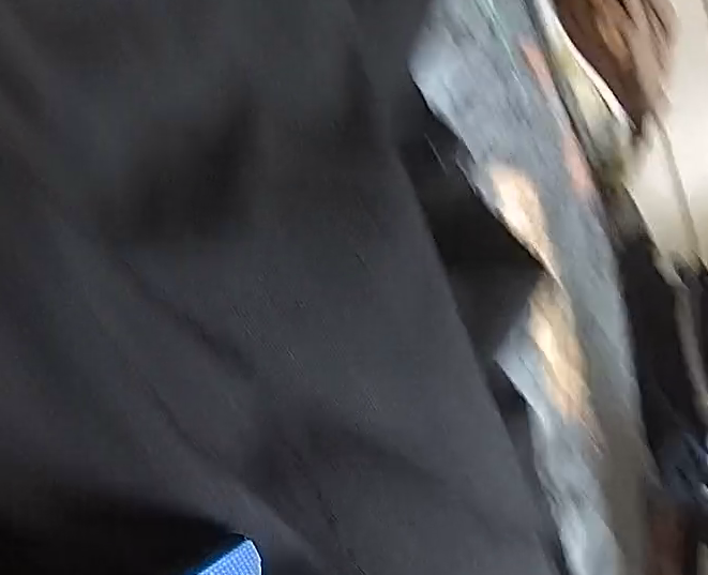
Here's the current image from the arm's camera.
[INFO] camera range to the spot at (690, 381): 101 centimetres.
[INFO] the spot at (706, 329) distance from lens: 109 centimetres.
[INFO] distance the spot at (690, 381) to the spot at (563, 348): 53 centimetres.
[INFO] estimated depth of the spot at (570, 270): 73 centimetres.
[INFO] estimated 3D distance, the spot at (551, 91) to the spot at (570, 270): 38 centimetres.
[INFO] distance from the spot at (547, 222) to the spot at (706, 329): 53 centimetres.
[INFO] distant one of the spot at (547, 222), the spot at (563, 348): The spot at (547, 222).
